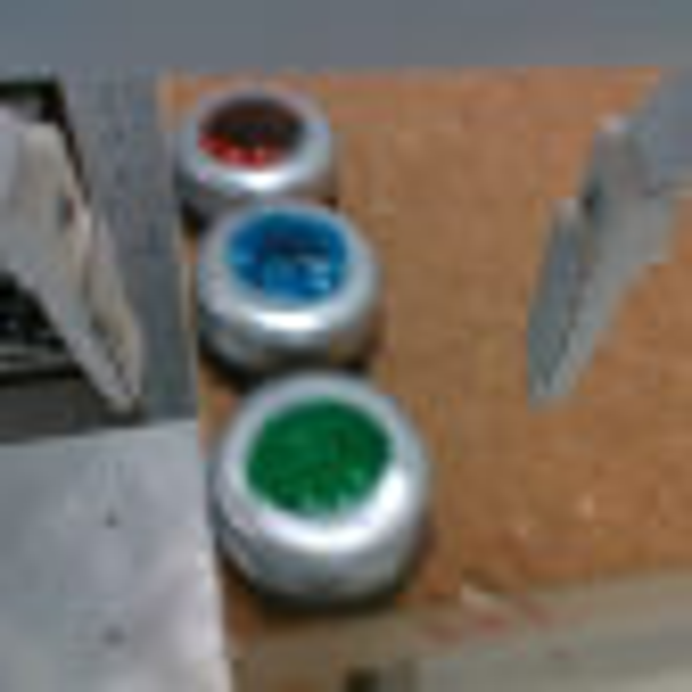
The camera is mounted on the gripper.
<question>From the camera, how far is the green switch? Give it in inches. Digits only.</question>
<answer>10.1</answer>
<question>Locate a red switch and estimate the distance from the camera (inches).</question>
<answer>(259, 160), 13.5 in</answer>
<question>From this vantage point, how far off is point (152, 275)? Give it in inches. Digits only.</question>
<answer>56.8</answer>
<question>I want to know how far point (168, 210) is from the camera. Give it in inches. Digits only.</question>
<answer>53.4</answer>
